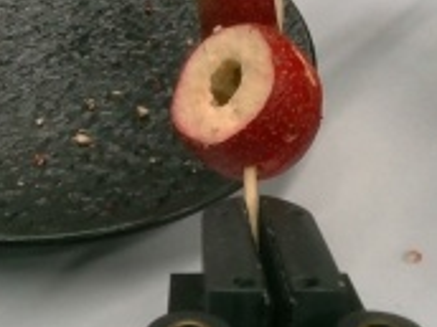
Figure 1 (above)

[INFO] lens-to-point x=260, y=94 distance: 0.095 m
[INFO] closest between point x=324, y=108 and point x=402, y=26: point x=324, y=108
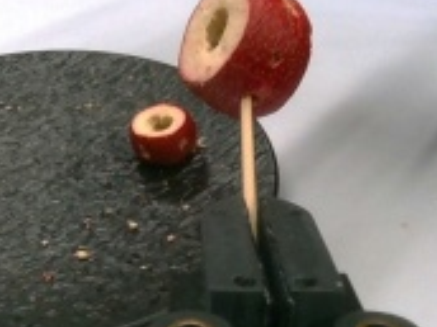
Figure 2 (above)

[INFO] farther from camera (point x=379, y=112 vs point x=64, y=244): point x=379, y=112
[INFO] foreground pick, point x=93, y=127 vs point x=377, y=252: point x=377, y=252
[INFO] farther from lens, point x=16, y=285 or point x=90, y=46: point x=90, y=46
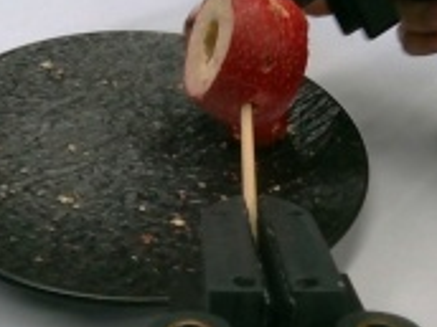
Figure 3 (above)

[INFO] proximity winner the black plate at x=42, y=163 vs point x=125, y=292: point x=125, y=292
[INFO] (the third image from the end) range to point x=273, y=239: 0.091 m
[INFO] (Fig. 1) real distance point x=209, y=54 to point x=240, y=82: 0.008 m
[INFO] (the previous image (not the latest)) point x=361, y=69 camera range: 0.385 m
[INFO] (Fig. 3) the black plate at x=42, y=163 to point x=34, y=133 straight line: 0.024 m
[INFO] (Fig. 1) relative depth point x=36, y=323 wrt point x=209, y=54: 0.050 m
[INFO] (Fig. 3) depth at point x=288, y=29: 0.218 m
